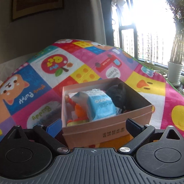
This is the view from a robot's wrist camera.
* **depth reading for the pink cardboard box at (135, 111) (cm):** 19.9
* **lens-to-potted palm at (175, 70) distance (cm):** 133.9
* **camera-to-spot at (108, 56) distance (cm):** 54.5
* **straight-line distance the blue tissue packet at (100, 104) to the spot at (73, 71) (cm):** 28.8
